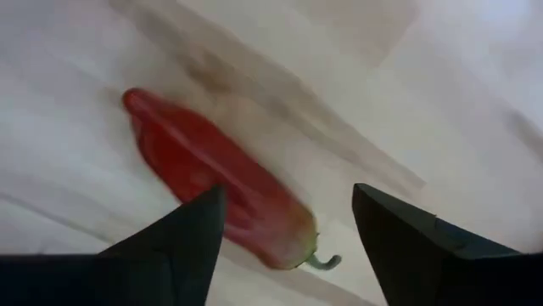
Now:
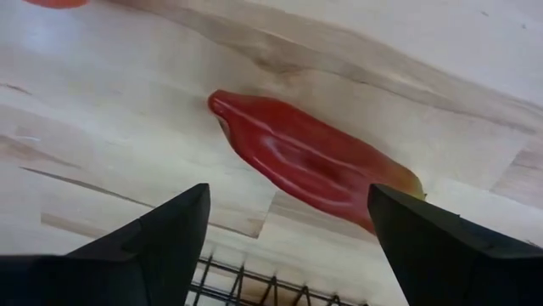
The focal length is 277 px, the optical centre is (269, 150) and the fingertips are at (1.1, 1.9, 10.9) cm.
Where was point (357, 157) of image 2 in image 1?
[266, 188]
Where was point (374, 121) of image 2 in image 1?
[288, 157]
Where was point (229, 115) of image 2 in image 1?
[144, 116]
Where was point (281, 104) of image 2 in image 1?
[204, 120]
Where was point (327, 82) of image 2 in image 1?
[252, 111]
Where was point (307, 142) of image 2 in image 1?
[222, 164]
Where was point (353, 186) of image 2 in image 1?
[256, 216]
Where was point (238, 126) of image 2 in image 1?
[152, 130]
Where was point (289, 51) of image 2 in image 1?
[224, 71]
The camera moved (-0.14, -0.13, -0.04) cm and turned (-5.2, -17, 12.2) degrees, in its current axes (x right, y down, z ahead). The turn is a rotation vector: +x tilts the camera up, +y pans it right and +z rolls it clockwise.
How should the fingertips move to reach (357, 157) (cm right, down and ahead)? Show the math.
Same point in image 1: (266, 188)
Lens distortion: small
Without the rotation = (266, 188) rotated by (5.2, 17, -12.2) degrees = (355, 155)
Parallax in x = 355 - 357 = -2 px, too small to triangulate
Depth ≈ 14.7 cm
Right of the camera = (x - centre x) × depth / focal length = (357 - 269) × 14.7 / 277 = 4.7 cm
Down from the camera = (y - centre y) × depth / focal length = (157 - 150) × 14.7 / 277 = 0.4 cm
Offset = (right, down, depth) - fingertips = (4.7, 0.4, 14.7) - (1.1, 1.9, 10.9) = (3.6, -1.5, 3.8) cm
Would closing now pinch that exact spot? no
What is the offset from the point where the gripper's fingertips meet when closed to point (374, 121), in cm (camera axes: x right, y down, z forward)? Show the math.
Same point in image 1: (288, 157)
Lens distortion: small
Without the rotation = (288, 157) rotated by (5.2, 17, -12.2) degrees = (373, 118)
Parallax in y = 118 - 121 = -3 px, too small to triangulate
Depth ≈ 15.9 cm
Right of the camera = (x - centre x) × depth / focal length = (374 - 269) × 15.9 / 277 = 6.0 cm
Down from the camera = (y - centre y) × depth / focal length = (121 - 150) × 15.9 / 277 = -1.7 cm
Offset = (right, down, depth) - fingertips = (6.0, -1.7, 15.9) - (1.1, 1.9, 10.9) = (4.9, -3.6, 5.0) cm
Would closing now pinch that exact spot? no
